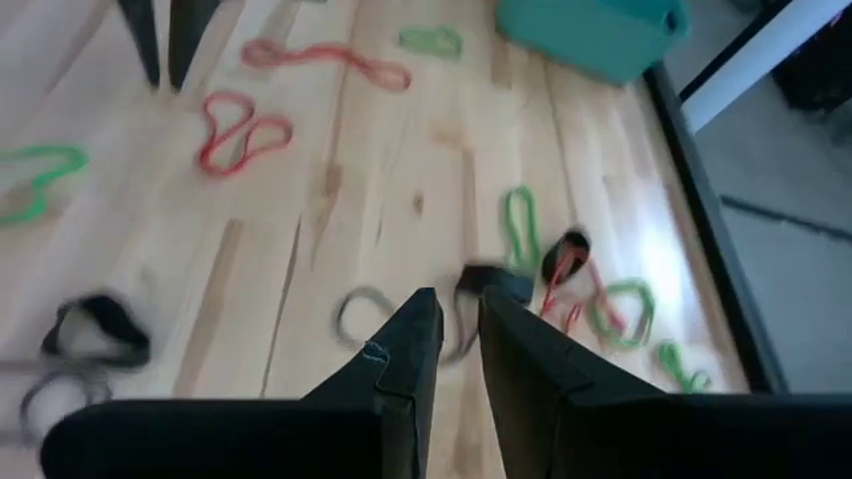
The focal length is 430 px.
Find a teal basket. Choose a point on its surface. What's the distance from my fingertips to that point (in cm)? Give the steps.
Where the fingertips would meet: at (465, 311), depth ≈ 10.9 cm
Teal basket: at (610, 37), depth ≈ 44.5 cm
Forward = object depth - fingertip depth = 44.5 - 10.9 = 33.6 cm
Right of the fingertips ≈ 18.3 cm
Down from the fingertips ≈ -22.6 cm
Straight-line distance = √(forward² + right² + down²) = √(33.6² + 18.3² + (-22.6)²) = 44.4 cm
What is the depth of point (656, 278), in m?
0.36
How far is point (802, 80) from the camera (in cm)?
243.8
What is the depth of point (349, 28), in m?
0.41
